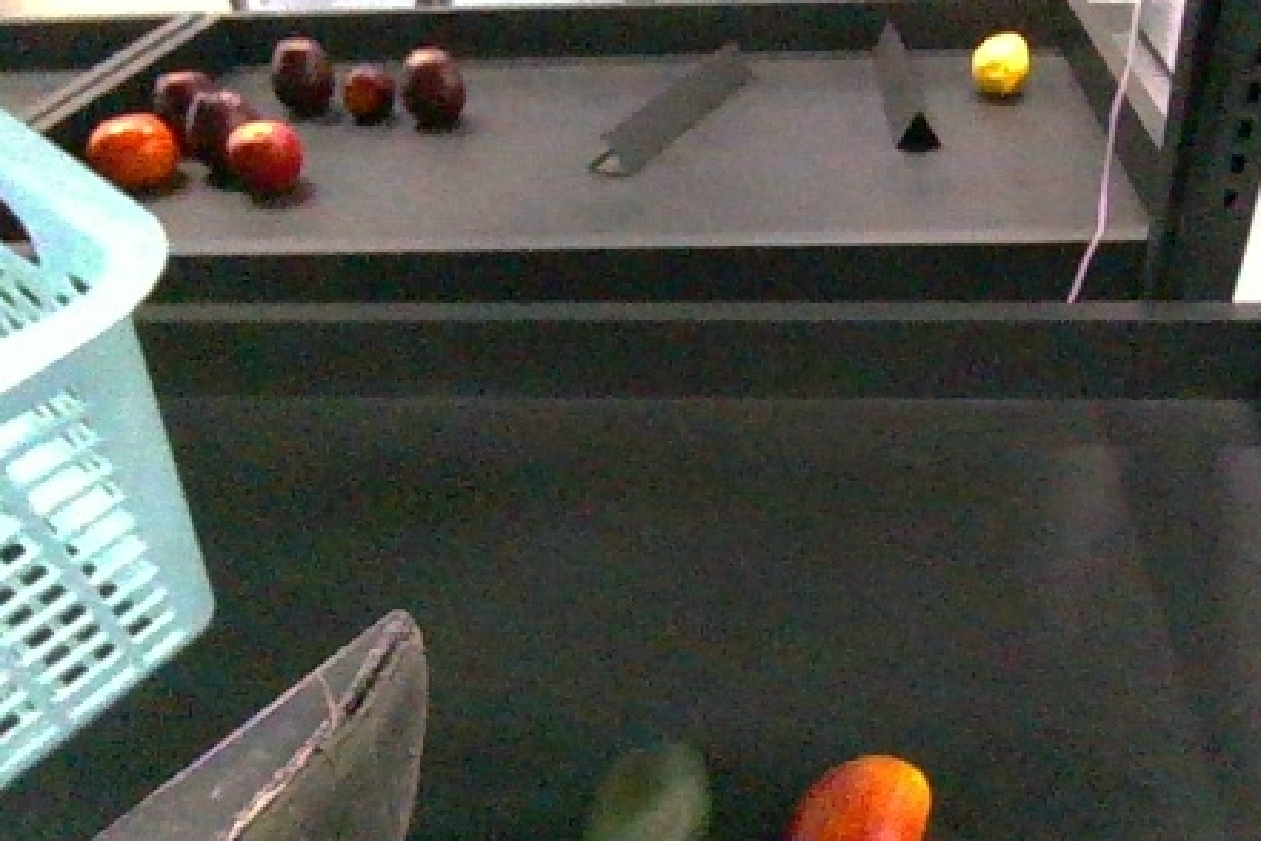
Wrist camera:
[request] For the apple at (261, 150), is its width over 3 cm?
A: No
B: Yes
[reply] B
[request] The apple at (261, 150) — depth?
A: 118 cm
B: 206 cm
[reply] A
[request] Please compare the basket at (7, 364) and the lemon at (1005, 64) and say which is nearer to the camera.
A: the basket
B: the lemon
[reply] A
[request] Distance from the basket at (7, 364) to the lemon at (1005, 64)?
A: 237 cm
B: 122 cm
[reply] B
